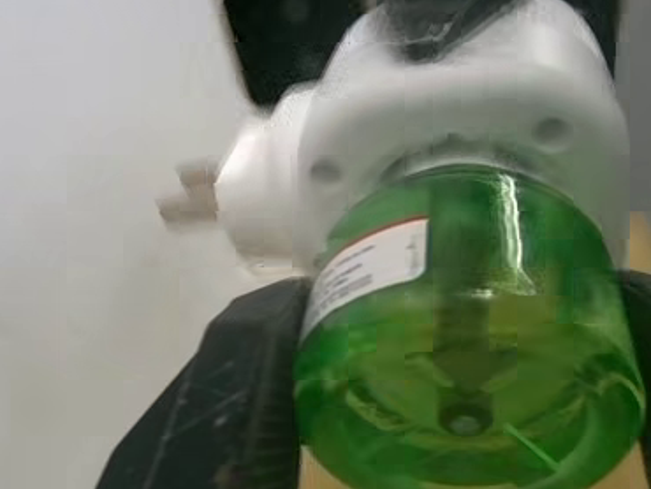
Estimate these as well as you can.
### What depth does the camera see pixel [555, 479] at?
approx. 84 mm

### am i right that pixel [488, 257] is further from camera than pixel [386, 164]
no

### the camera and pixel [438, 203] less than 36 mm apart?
no

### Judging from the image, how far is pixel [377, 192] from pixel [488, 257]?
approx. 18 mm

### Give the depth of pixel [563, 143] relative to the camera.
approx. 93 mm

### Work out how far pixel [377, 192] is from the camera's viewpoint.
approx. 87 mm

